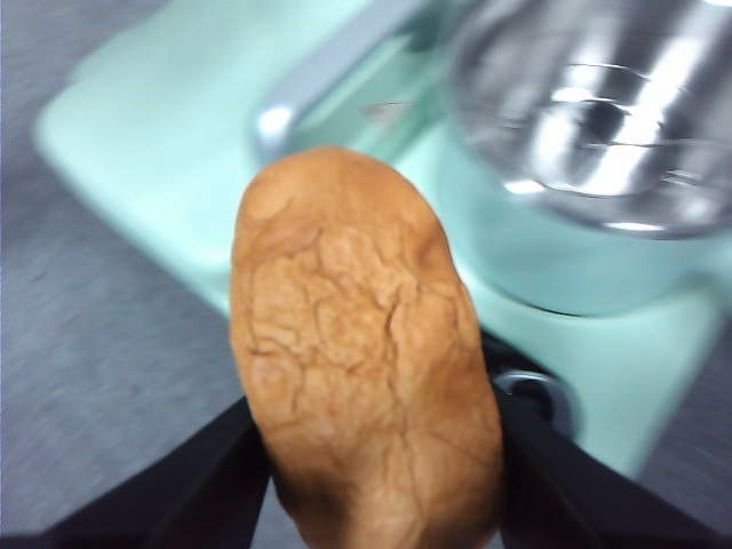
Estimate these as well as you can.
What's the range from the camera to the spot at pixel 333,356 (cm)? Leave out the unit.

9.3

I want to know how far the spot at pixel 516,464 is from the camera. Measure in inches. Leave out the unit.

3.6

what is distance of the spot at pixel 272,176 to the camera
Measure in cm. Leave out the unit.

11.2

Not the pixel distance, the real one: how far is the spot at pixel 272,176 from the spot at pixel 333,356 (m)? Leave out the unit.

0.043

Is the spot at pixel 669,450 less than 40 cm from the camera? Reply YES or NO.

YES.

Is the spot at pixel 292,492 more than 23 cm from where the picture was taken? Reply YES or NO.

NO.

